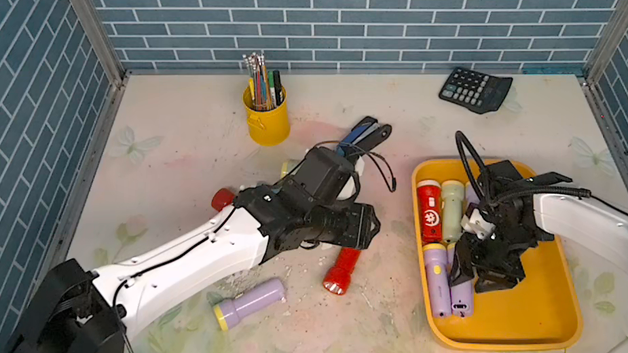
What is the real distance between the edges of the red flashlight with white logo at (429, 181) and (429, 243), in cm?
12.4
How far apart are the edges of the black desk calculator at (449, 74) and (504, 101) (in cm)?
14.5
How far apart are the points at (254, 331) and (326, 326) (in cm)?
12.1
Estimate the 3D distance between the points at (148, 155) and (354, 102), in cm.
47.8
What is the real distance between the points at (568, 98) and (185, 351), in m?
1.003
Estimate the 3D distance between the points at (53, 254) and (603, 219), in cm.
97.4
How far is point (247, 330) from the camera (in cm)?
84.8
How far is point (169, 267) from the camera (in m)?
0.486
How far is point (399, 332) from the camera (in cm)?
84.8
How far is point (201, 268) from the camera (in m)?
0.509
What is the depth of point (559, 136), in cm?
113.0
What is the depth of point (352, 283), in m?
0.896
